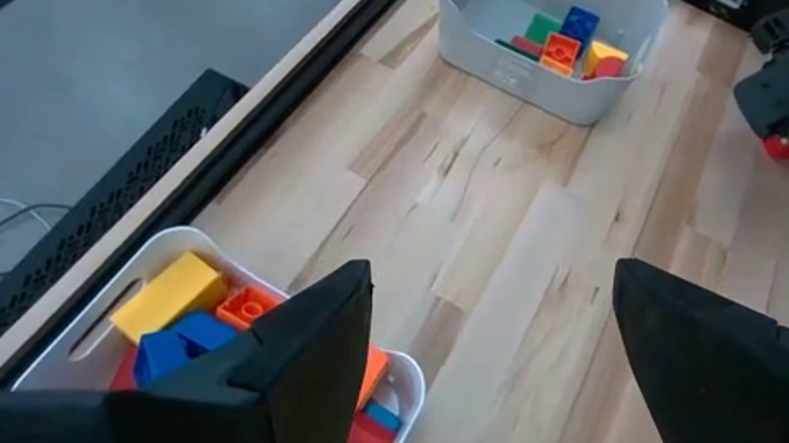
(1) If the blue brick at (163, 355) were moved to the other side of the blue block at (378, 412), which way would it travel in the picture, right or left?
Solution: right
(2) If the gripper slid straight sideways into the blue brick at (163, 355), which side of the blue brick at (163, 355), as the camera sees it, would take the hit, right or left?
Solution: right
